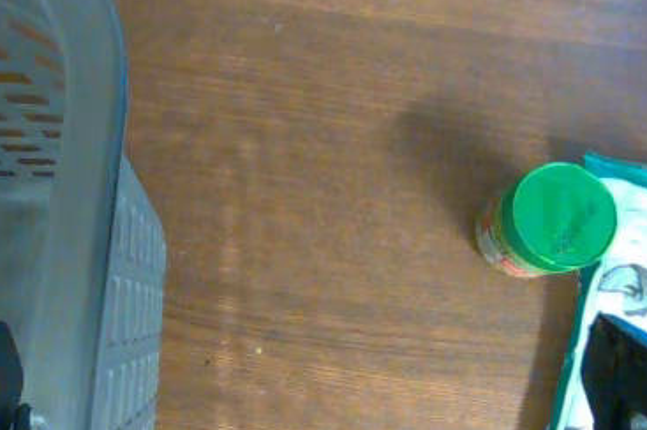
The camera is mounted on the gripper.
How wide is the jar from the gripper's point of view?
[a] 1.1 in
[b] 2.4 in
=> b
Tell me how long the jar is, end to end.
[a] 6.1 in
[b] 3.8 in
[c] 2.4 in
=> b
